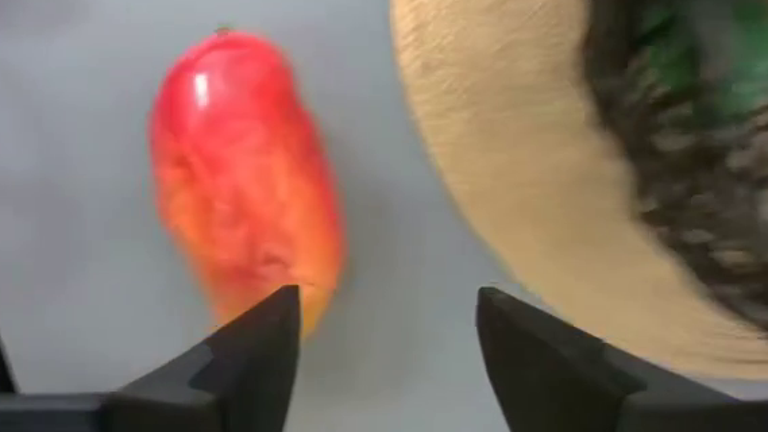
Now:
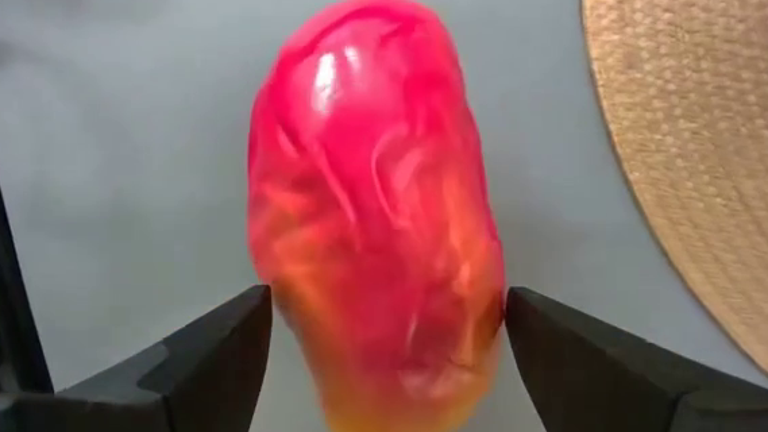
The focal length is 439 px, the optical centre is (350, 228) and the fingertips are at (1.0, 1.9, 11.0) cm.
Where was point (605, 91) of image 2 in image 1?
[410, 90]
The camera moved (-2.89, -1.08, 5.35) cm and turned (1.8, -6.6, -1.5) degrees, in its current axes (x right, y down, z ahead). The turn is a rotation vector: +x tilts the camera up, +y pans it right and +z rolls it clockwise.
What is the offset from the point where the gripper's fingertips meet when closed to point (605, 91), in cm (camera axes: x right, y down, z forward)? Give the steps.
Match in image 1: (410, 90)
Lens distortion: small
Without the rotation = (410, 90) rotated by (-1.8, 6.6, 1.5) degrees = (465, 104)
Parallax in x = 465 - 605 = -140 px
Pixels from centre = 465 - 350 = 115 px
Depth = (focal length * move right - pixels from centre * move ahead) / parallax = (439 * (-2.89) - 115 * 5.35) / (-140) = (-1268.71 - 615.25) / (-140) = -1883.96 / (-140) = 13.5 cm
Right of the camera = (x - centre x) * depth / focal length = (605 - 350) * 13.5 / 439 = 7.8 cm
Down from the camera = (y - centre y) * depth / focal length = (91 - 228) * 13.5 / 439 = -4.2 cm
From the fingertips = (right, down, depth) - fingertips = (7.8, -4.2, 13.5) - (1.0, 1.9, 11.0) = (6.8, -6.1, 2.5) cm
Between the fingers? no
